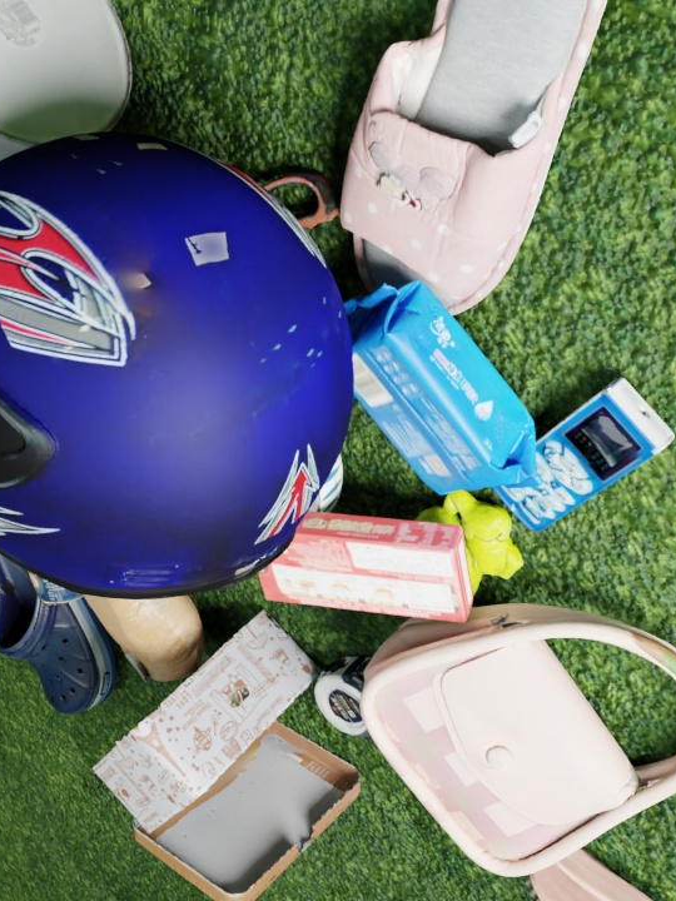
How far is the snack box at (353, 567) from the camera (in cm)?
80.4
